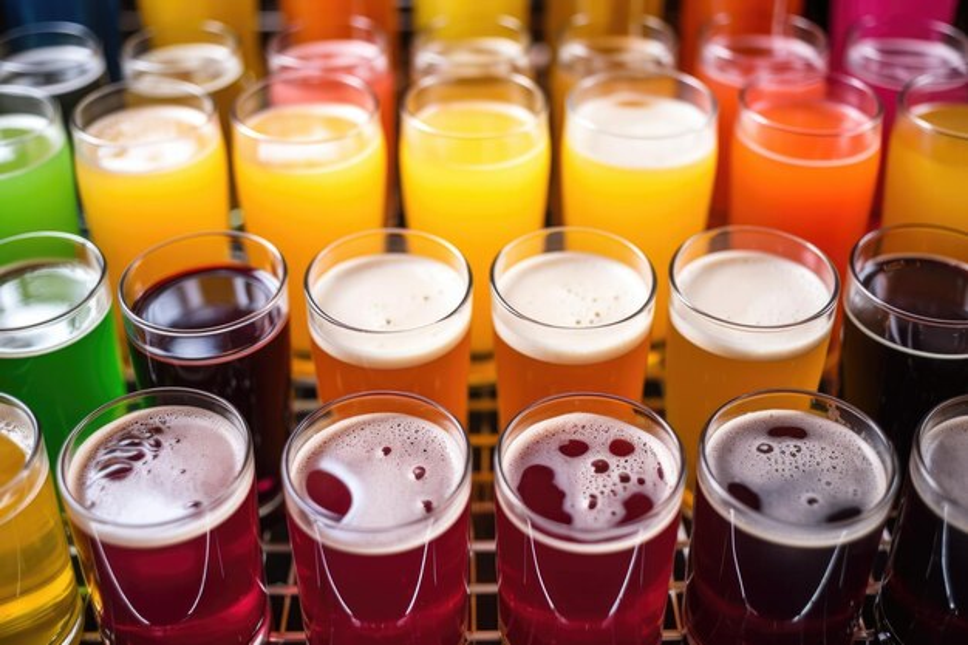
the beer glass at pixel (475,172) depth estimate	807 mm
the dark red beverage glass at pixel (218,333) depth estimate	713 mm
the point at (336,475) depth estimate	653 mm
the glass rim at pixel (787,525) depth estimate	622 mm
the point at (269,475) depth estimate	765 mm
the point at (439,88) depth estimate	875 mm
the point at (344,217) camera depth	823 mm
